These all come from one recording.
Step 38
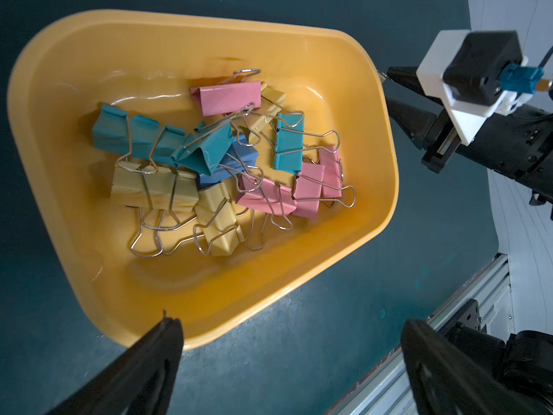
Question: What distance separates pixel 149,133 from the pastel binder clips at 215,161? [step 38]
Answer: The 3D distance between pixel 149,133 and the pastel binder clips at 215,161 comes to 1.9 inches.

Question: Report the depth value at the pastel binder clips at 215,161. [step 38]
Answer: The picture puts the pastel binder clips at 215,161 at a depth of 6.4 inches.

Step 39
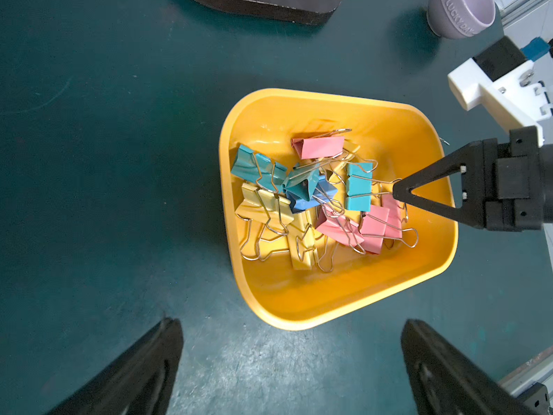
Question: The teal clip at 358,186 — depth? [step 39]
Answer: In camera coordinates, the teal clip at 358,186 has a depth of 9.9 inches.

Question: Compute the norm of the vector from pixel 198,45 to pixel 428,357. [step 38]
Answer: Straight-line distance, pixel 198,45 to pixel 428,357: 7.2 inches.

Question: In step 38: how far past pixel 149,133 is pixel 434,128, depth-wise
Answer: Relative to the camera, pixel 434,128 is deeper than pixel 149,133 by 1.5 inches.

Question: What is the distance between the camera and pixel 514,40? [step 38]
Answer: Pixel 514,40 has a depth from the camera of 4.4 inches.

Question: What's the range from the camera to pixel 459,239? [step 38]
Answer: The camera is separated from pixel 459,239 by 15.9 inches.

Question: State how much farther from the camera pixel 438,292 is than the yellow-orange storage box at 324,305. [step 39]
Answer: Behind the yellow-orange storage box at 324,305, at a greater camera distance, sits pixel 438,292, by 4.9 inches.

